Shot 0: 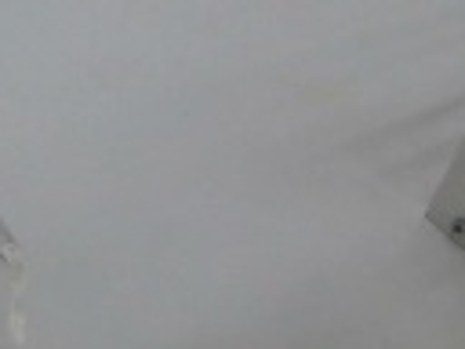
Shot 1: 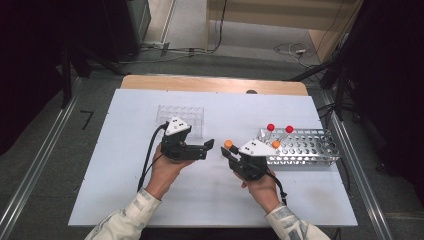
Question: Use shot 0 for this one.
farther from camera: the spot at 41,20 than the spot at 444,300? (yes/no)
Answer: yes

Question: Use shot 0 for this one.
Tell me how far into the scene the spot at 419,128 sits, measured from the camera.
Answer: about 14.8 inches

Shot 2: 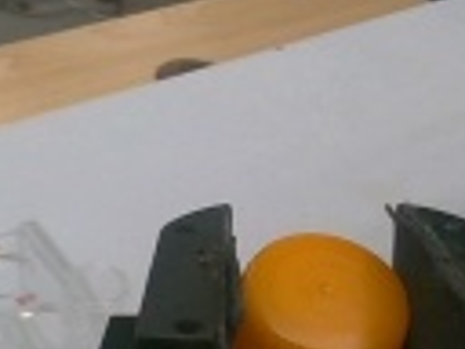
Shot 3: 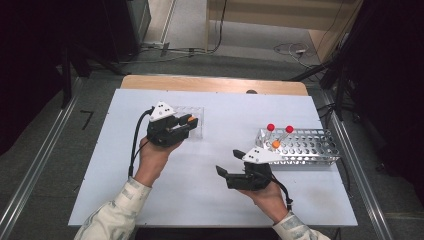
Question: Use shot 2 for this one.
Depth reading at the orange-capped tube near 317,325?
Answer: about 3.7 inches

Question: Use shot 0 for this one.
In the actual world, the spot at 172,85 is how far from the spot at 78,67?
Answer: about 1.7 inches

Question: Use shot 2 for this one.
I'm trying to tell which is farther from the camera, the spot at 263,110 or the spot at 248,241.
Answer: the spot at 263,110

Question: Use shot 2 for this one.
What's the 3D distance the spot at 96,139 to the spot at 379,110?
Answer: about 6.7 inches

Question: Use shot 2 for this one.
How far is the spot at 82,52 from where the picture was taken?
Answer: about 20.1 inches

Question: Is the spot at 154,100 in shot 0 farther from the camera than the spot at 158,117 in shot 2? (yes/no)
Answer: no

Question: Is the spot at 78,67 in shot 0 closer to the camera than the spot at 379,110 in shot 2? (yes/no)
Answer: yes

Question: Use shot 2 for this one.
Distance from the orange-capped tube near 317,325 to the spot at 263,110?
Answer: about 14.3 inches

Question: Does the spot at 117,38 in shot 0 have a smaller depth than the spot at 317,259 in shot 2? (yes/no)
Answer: no

